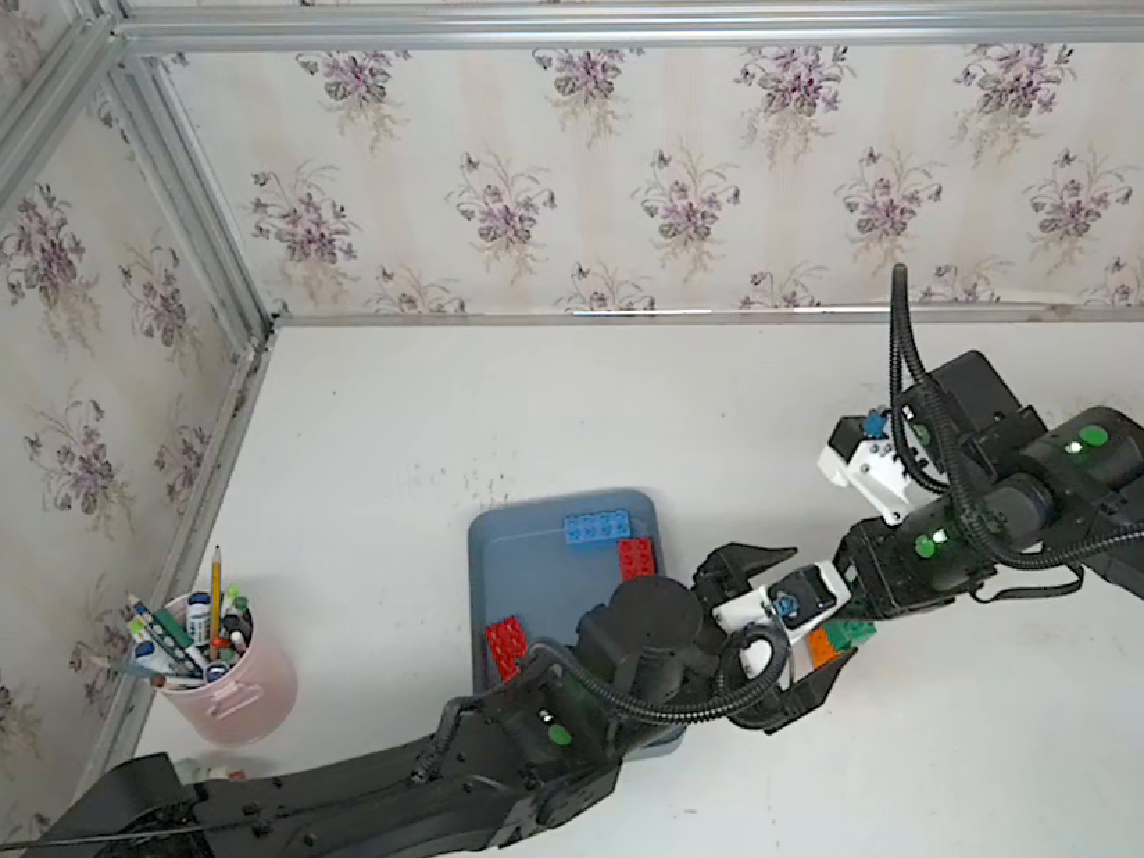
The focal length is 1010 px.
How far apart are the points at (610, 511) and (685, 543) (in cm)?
8.3
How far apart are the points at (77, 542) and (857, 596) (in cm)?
73.0
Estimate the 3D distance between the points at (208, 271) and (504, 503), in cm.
45.5
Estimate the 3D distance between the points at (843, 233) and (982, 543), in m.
0.69
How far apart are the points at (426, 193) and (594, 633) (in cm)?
72.5
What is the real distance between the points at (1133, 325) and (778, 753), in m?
0.71
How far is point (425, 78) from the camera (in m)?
1.05
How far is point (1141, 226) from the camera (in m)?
1.20
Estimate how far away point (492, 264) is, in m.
1.23
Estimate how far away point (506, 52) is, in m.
1.03
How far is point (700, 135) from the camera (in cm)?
111.1
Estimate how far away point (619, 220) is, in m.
1.18
